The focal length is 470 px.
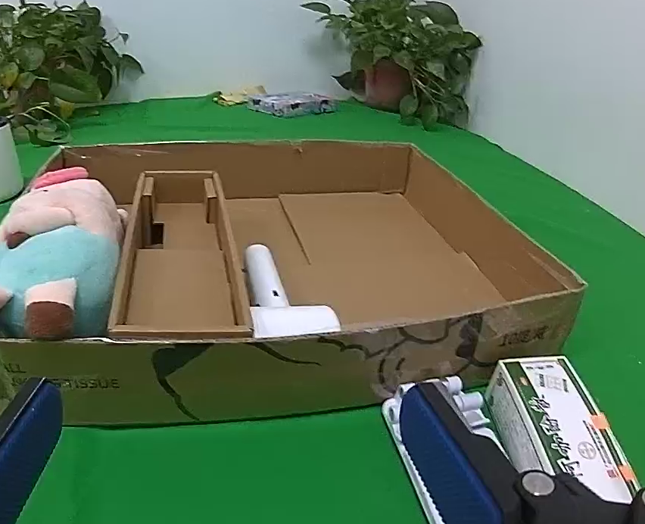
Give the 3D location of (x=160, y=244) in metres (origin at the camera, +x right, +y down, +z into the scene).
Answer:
(-0.148, -0.015, 0.408)

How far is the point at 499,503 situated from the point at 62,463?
0.798 feet

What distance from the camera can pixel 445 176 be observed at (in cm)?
51.5

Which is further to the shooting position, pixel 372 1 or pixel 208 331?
pixel 372 1

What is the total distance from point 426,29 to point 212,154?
776mm

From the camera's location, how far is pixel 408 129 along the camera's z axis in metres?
1.04

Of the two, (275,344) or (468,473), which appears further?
(275,344)

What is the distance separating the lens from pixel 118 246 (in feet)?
0.98

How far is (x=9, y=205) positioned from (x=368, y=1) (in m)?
1.00

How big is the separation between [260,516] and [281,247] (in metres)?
0.29

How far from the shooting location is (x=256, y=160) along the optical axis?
0.54 meters

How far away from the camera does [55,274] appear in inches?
9.10

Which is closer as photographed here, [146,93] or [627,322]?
[627,322]

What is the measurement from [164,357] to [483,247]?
1.110 feet

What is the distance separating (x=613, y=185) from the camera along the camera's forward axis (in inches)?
28.04

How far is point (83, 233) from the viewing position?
265 mm

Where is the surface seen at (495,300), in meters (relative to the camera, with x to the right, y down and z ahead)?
(0.163, 0.036, 0.414)

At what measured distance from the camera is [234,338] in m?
0.24

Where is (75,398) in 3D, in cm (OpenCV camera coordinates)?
(-13.8, 8.0, 23.0)

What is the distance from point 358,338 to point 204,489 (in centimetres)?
12.0

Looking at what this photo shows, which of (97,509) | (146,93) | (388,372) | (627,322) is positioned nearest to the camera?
(97,509)

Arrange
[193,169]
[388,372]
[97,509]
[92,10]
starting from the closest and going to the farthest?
[97,509] → [388,372] → [193,169] → [92,10]

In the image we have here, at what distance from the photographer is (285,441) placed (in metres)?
0.27
